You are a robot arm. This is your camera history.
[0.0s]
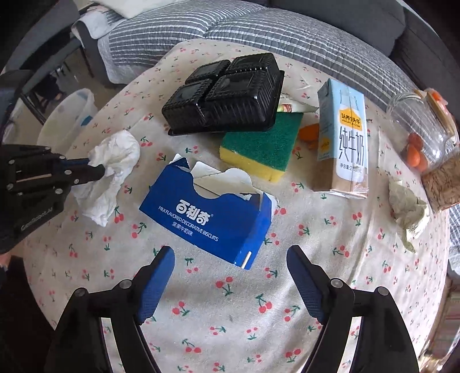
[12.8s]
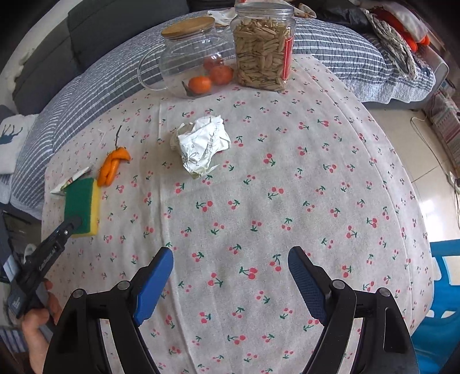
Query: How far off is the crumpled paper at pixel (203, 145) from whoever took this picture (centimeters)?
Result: Roughly 17.7 cm.
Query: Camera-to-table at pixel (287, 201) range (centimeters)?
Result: Looks like 18.6 cm.
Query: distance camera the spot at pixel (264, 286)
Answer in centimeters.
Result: The spot at pixel (264, 286) sits about 16.1 cm away.
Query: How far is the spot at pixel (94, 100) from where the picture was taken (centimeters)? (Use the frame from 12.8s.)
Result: About 28.2 cm.
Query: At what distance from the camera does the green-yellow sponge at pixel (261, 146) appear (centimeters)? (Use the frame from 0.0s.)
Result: It's roughly 14.4 cm from the lens.
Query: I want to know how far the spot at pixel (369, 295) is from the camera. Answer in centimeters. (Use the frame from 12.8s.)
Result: About 5.7 cm.
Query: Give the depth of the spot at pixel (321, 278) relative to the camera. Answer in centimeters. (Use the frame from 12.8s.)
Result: Roughly 7.4 cm from the viewpoint.
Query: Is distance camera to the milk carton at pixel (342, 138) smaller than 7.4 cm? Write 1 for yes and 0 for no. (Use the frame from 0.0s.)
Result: 0
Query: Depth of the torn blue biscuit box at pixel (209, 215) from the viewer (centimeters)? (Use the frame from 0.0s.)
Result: The depth is 13.1 cm.
